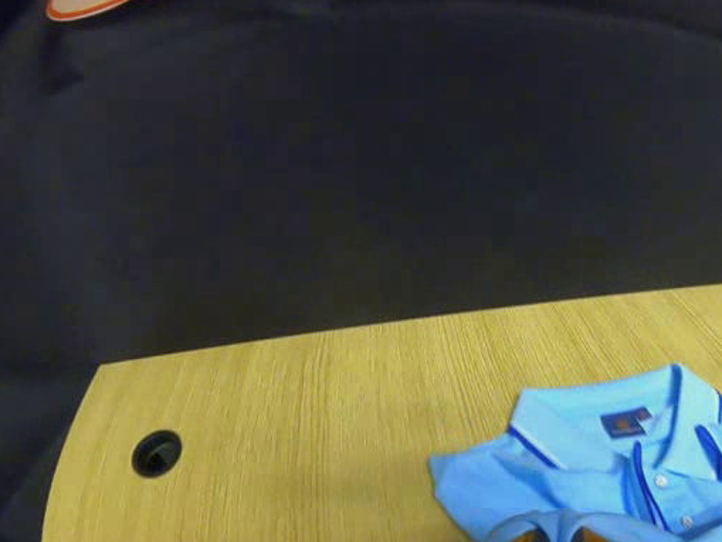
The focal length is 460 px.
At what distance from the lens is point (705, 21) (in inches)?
8.36

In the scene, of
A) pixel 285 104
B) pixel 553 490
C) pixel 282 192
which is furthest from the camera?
pixel 282 192

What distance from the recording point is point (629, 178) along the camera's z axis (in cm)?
31.3

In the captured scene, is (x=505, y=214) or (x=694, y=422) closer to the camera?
(x=694, y=422)

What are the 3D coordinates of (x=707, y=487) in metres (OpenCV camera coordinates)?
(0.212, 0.158, 0.195)

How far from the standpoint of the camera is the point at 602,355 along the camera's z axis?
1.149ft

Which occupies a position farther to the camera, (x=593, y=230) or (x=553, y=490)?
(x=593, y=230)

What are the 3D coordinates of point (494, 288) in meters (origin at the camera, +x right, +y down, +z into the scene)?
(0.122, 0.018, 0.405)

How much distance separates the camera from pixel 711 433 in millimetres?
226

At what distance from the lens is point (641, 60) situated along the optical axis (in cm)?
24.6

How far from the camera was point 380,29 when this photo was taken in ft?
0.85

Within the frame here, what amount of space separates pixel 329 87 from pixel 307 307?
0.22m

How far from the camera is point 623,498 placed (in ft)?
0.69

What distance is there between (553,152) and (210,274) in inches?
11.98

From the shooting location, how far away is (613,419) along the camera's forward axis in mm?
279

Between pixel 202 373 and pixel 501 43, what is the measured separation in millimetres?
407

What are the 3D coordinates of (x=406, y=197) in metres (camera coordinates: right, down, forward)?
(0.032, -0.062, 0.343)

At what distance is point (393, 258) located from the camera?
38.5cm

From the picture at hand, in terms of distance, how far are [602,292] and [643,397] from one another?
15.1 centimetres

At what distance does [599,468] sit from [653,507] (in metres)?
0.05

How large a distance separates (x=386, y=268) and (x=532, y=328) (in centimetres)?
15.1

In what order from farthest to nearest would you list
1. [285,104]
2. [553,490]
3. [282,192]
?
[282,192] > [285,104] > [553,490]

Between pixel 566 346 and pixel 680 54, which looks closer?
pixel 680 54
